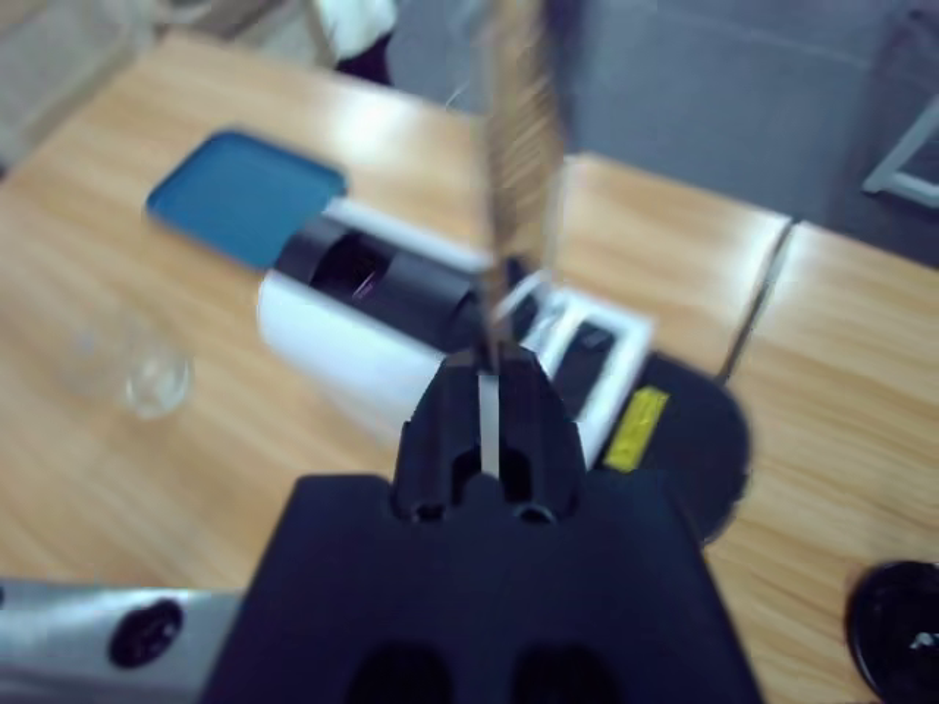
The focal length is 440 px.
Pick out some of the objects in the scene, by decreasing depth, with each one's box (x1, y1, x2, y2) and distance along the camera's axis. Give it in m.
blue tray: [147, 129, 346, 268]; 0.553 m
clear glass cup: [60, 307, 194, 419]; 0.475 m
black round object: [845, 562, 939, 704]; 0.314 m
black round object: [634, 352, 751, 543]; 0.222 m

